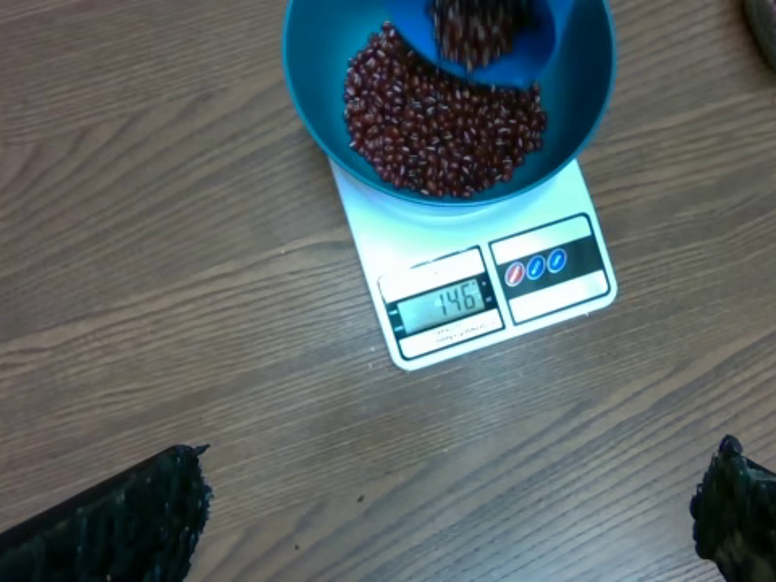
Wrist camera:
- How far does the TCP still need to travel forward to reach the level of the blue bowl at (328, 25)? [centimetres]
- 25.7 centimetres.
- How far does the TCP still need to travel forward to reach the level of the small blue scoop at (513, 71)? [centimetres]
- 27.3 centimetres.
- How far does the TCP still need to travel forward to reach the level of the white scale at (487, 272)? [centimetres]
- 23.7 centimetres.
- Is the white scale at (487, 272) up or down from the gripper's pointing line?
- Down.
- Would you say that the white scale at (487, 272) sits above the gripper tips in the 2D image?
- Yes.
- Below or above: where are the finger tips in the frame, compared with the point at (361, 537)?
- Above.
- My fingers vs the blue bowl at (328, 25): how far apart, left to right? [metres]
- Left: 0.074 metres.
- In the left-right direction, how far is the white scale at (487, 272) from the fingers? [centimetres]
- Right: 1.6 centimetres.
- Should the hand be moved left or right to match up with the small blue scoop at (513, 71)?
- Right.
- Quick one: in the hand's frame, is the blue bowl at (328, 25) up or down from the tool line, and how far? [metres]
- Up: 0.078 metres.
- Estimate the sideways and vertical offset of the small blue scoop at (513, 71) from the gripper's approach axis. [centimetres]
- Right: 3.1 centimetres, up: 5.3 centimetres.
